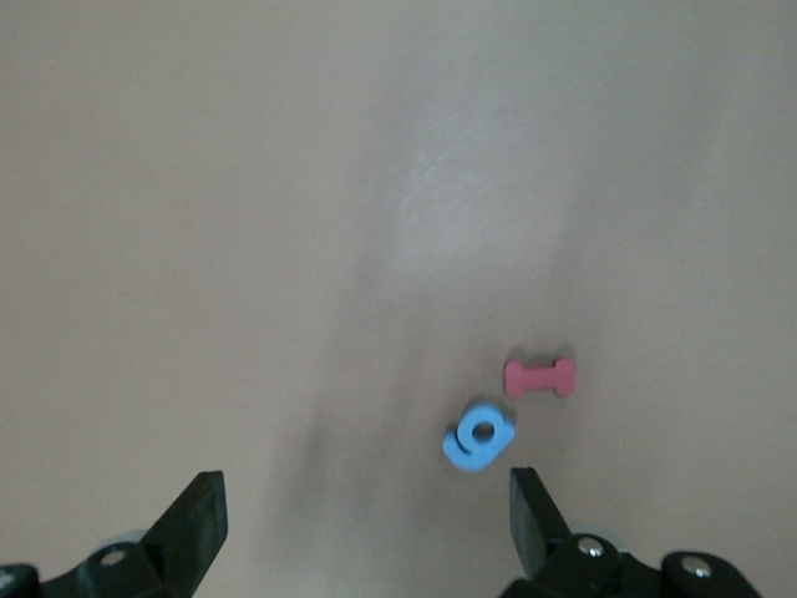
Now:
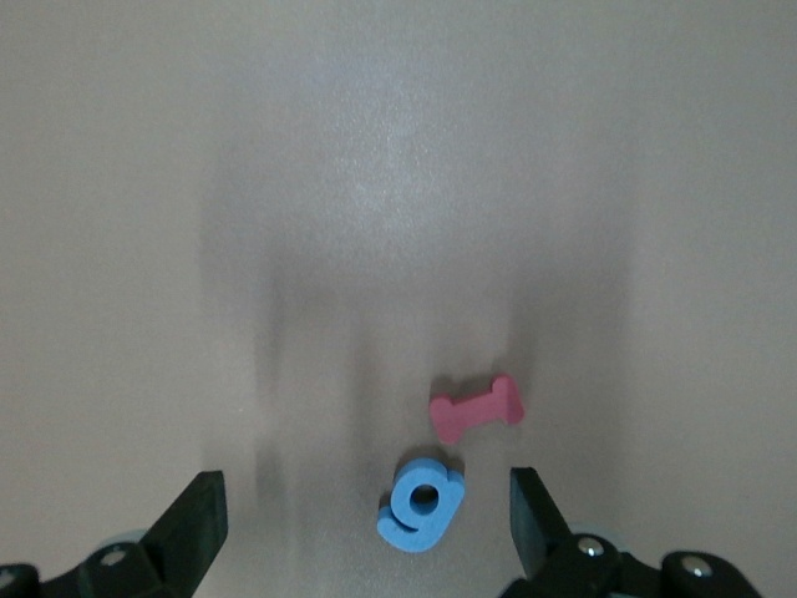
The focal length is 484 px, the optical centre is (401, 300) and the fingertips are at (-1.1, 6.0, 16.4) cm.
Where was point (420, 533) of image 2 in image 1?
[474, 457]
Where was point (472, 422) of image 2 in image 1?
[533, 386]
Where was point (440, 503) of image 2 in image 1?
[494, 438]
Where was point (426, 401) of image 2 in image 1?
[502, 363]
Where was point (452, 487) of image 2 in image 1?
[505, 429]
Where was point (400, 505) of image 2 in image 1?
[464, 434]
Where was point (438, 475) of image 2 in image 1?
[498, 417]
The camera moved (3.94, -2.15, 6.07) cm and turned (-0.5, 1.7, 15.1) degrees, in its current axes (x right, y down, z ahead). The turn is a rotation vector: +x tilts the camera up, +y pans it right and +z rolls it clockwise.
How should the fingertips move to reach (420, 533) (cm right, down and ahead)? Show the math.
In image 1: (474, 457)
Lens distortion: small
Without the rotation = (474, 457) rotated by (0.5, -1.7, -15.1) degrees = (497, 429)
Shift in y = 429 - 533 = -104 px
Pixels from centre = 429 - 300 = 129 px
Depth = (focal length · move down - pixels from centre · move ahead) / shift = (484 · (-2.15) - 129 · 6.07) / (-104) = (-1040.6 - 783.03) / (-104) = -1823.63 / (-104) = 17.5 cm
Right of the camera = (x - centre x) · depth / focal length = (420 - 401) · 17.5 / 484 = 0.7 cm
Down from the camera = (y - centre y) · depth / focal length = (533 - 300) · 17.5 / 484 = 8.4 cm
Offset = (right, down, depth) - fingertips = (0.7, 8.4, 17.5) - (-1.1, 6.0, 16.4) = (1.8, 2.4, 1.1) cm
Between the fingers? no
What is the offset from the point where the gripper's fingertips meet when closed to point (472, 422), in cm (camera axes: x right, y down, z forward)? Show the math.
In image 1: (533, 386)
Lens distortion: small
Without the rotation = (533, 386) rotated by (0.5, -1.7, -15.1) degrees = (535, 346)
Shift in y = 346 - 422 = -76 px
Pixels from centre = 346 - 300 = 46 px
Depth = (focal length · move down - pixels from centre · move ahead) / shift = (484 · (-2.15) - 46 · 6.07) / (-76) = (-1040.6 - 279.22) / (-76) = -1319.82 / (-76) = 17.4 cm
Right of the camera = (x - centre x) · depth / focal length = (472 - 401) · 17.4 / 484 = 2.6 cm
Down from the camera = (y - centre y) · depth / focal length = (422 - 300) · 17.4 / 484 = 4.4 cm
Offset = (right, down, depth) - fingertips = (2.6, 4.4, 17.4) - (-1.1, 6.0, 16.4) = (3.7, -1.6, 1.0) cm
Between the fingers? maybe
